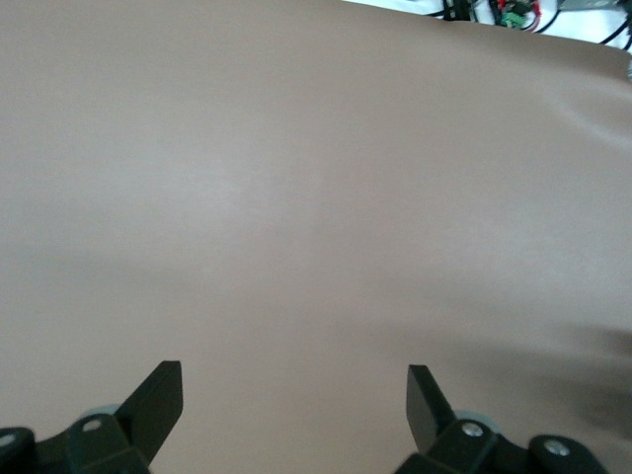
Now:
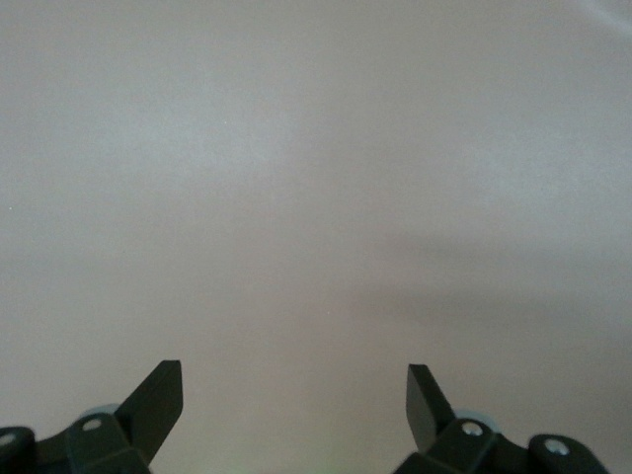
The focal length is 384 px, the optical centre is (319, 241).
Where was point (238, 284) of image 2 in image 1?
[157, 362]
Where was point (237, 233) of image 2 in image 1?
[163, 305]
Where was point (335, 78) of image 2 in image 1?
[285, 150]
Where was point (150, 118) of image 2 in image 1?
[87, 172]
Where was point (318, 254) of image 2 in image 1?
[249, 338]
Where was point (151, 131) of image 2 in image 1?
[86, 186]
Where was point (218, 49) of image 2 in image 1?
[166, 110]
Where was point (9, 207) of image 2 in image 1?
out of view
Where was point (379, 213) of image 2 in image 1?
[320, 300]
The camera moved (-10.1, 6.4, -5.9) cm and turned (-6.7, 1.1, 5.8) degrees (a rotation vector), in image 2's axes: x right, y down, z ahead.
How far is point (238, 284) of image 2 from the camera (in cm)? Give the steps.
In image 1: (157, 362)
Lens distortion: small
Corrected for the turn = (157, 362) rotated by (6.7, -1.1, -5.8) degrees = (164, 331)
Shift in x = 164 − 238 = -74 px
Pixels from centre = 164 − 319 = -155 px
Depth = (focal length × move right − pixels from centre × move ahead) / shift = (384 × (-10.1) − (-155) × (-5.9)) / (-74) = (-3878.4 − 914.5) / (-74) = -4792.9 / (-74) = 64.8 cm
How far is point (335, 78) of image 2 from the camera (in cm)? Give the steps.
In image 1: (285, 150)
Lens distortion: small
Corrected for the turn = (285, 150) rotated by (6.7, -1.1, -5.8) degrees = (265, 105)
Shift in x = 265 − 335 = -70 px
Pixels from centre = 265 − 319 = -54 px
Depth = (focal length × move right − pixels from centre × move ahead) / shift = (384 × (-10.1) − (-54) × (-5.9)) / (-70) = (-3878.4 − 318.6) / (-70) = -4197 / (-70) = 60.0 cm
